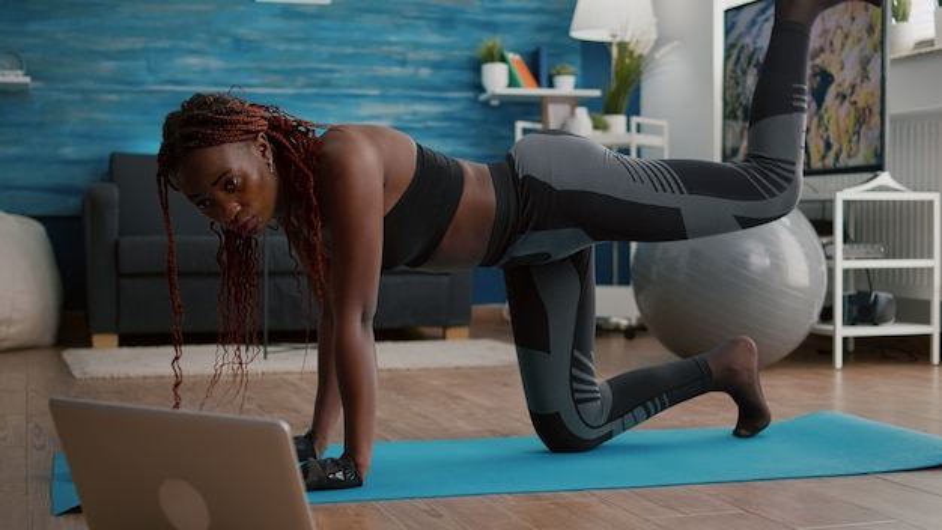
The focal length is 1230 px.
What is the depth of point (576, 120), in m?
5.617
